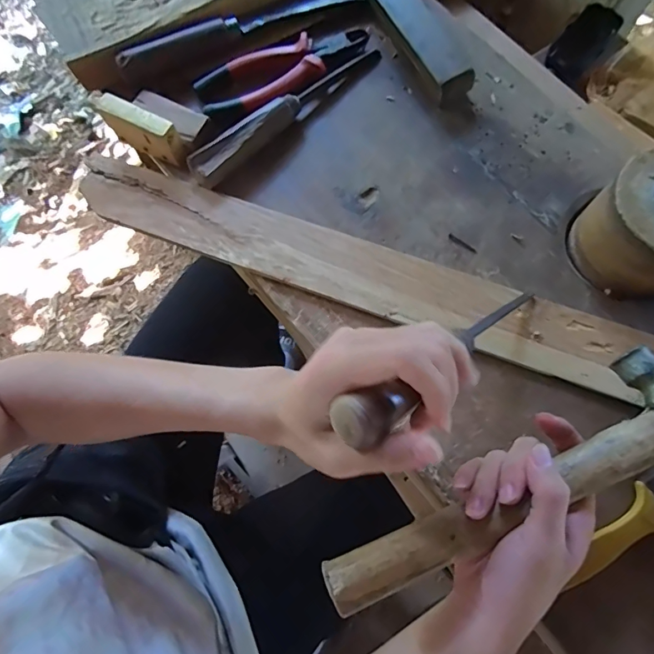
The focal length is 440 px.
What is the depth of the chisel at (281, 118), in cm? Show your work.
Edge pixels: (196, 182), (373, 49)
Physical size across the line of sight ≈ 22.2 cm
Size in pixels = sqrt((373 - 196)^2 + (182 - 49)^2) = 221 px
Depth = focal length * physical size / size in pixels = 440 * 22.2 / 221 = 44.2 cm
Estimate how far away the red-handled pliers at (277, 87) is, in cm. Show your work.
Edge pixels: (204, 105), (368, 32)
Physical size across the line of sight ≈ 18.5 cm
Size in pixels = sqrt((368 - 204)^2 + (105 - 32)^2) = 180 px
Depth = focal length * physical size / size in pixels = 440 * 18.5 / 180 = 45.2 cm
